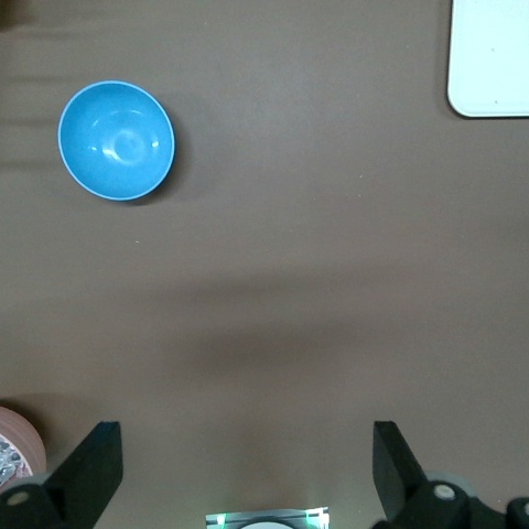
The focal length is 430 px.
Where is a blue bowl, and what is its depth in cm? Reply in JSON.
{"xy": [116, 135], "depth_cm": 52.7}
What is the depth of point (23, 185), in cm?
54.9
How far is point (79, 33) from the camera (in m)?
0.513
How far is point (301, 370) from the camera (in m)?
0.614
